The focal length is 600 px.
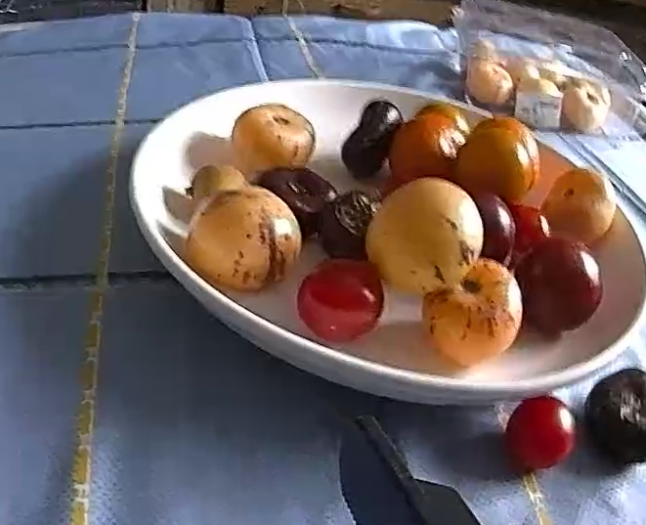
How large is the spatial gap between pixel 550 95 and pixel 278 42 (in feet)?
0.824

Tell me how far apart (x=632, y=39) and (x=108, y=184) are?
157.9 centimetres

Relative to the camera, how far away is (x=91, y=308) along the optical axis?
0.776ft

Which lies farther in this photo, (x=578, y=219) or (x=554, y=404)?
(x=578, y=219)

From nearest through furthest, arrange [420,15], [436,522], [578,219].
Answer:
[436,522] < [578,219] < [420,15]

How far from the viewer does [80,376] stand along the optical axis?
207 mm

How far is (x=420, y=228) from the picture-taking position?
212 mm

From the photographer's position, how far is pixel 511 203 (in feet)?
0.943

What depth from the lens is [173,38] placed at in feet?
1.710

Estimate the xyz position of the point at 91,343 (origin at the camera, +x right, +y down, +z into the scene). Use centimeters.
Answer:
(-9.0, 3.2, 22.1)

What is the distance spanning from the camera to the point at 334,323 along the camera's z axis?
217mm

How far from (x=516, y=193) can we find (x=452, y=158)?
0.121 feet

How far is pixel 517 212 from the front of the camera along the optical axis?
28.4cm

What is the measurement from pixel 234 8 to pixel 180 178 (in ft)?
3.690

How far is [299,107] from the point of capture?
366 mm

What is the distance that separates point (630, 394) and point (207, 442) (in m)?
0.169

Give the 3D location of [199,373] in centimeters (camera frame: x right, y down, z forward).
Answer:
(-4.5, 4.2, 22.0)

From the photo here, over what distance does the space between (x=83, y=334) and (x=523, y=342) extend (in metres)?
0.182

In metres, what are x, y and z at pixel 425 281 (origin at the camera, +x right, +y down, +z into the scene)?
(0.037, 0.006, 0.215)

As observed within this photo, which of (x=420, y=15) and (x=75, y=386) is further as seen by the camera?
(x=420, y=15)

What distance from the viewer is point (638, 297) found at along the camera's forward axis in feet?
0.799

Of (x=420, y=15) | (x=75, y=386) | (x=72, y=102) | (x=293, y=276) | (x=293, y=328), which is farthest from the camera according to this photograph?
(x=420, y=15)

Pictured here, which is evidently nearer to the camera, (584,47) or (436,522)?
(436,522)
